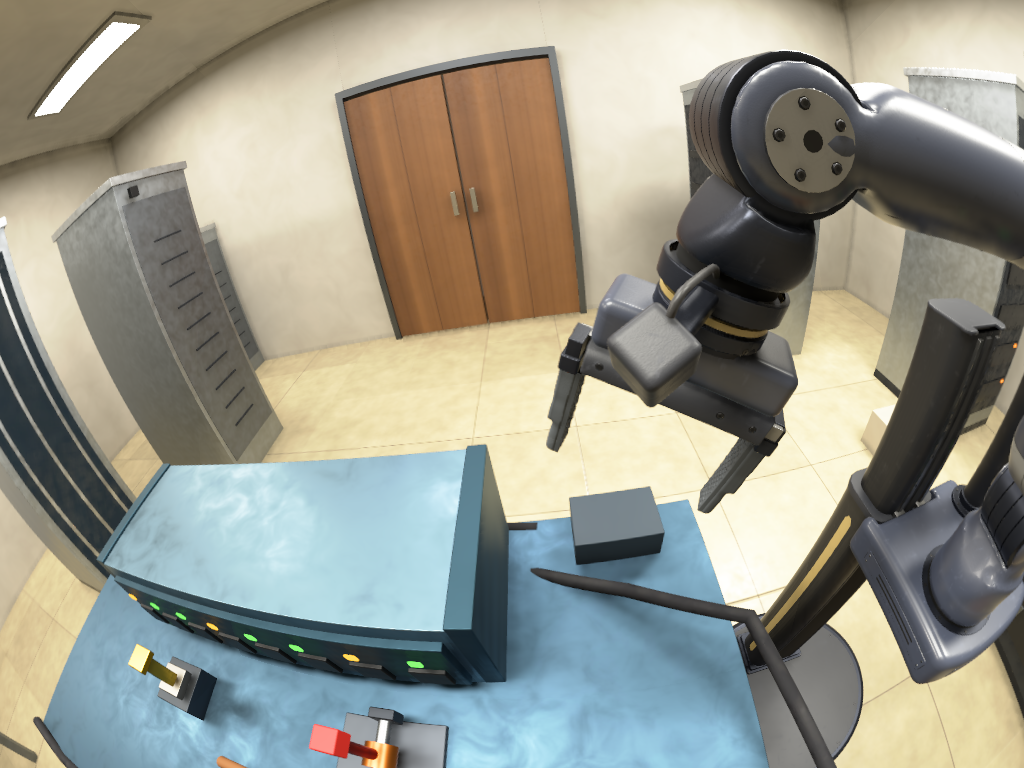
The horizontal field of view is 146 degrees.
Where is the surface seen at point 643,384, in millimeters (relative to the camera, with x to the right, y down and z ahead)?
(40, 0, 119)

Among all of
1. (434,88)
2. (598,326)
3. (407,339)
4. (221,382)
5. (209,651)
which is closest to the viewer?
(598,326)

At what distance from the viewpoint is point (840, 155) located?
94 millimetres

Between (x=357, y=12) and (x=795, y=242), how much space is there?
3.87 metres

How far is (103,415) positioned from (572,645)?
4825 millimetres

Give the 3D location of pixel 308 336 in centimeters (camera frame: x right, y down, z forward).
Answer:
(-210.8, -49.2, 377.3)

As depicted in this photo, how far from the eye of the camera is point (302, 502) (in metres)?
0.52

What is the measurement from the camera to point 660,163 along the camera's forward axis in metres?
2.87

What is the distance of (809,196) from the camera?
0.11m

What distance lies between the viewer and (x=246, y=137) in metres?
2.64

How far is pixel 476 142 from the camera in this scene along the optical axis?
2.77 metres

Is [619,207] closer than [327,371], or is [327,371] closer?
[619,207]

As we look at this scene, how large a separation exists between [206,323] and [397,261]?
1.76 meters

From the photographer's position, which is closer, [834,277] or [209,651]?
[209,651]

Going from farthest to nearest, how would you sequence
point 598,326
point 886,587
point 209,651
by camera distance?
point 209,651 → point 886,587 → point 598,326

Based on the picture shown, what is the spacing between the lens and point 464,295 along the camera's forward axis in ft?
11.43

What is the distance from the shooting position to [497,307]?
354.5 cm

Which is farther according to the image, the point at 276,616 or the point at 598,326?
the point at 276,616

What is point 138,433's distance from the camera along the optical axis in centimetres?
303.5

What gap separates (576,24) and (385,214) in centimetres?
227.3

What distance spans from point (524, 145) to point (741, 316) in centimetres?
321.4

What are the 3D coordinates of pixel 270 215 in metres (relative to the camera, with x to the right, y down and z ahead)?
(-2.274, -1.587, 3.074)

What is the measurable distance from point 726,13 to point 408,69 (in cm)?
277.6
